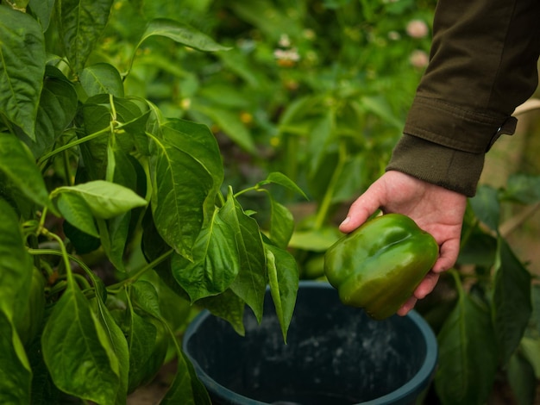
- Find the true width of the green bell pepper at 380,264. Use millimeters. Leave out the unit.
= 78
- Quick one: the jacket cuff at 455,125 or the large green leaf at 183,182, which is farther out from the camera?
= jacket cuff
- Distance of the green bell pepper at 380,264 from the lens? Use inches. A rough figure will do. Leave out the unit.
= 35
